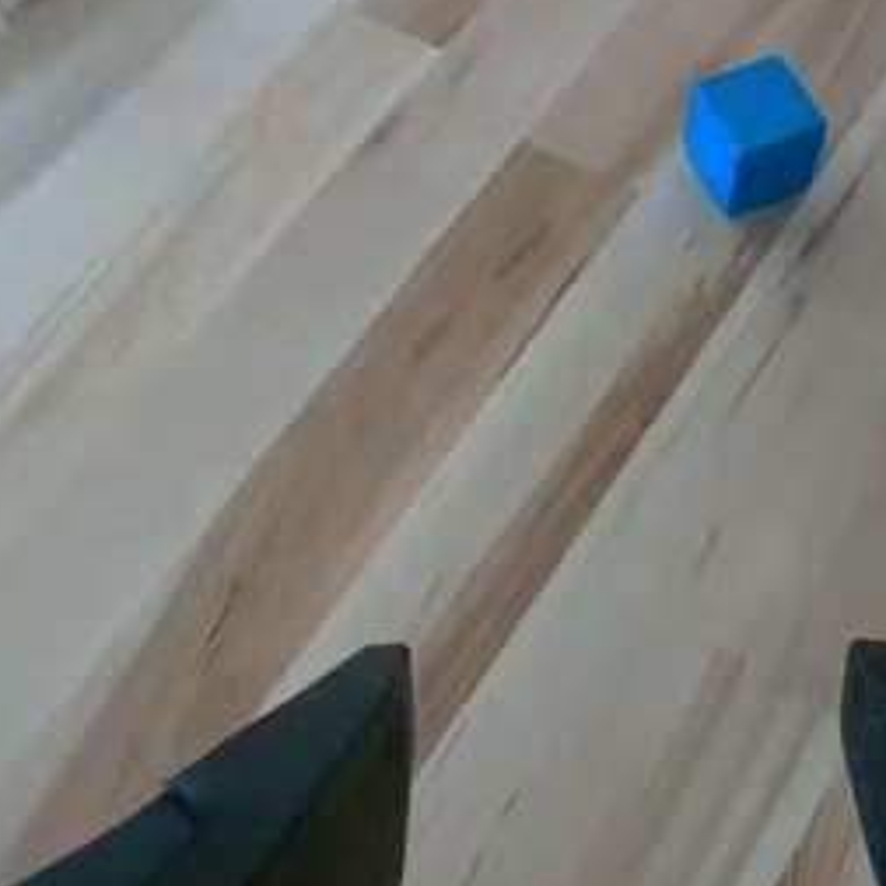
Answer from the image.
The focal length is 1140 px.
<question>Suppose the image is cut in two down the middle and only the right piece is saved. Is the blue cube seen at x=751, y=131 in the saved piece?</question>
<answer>yes</answer>
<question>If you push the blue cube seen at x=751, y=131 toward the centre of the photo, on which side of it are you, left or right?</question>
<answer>right</answer>
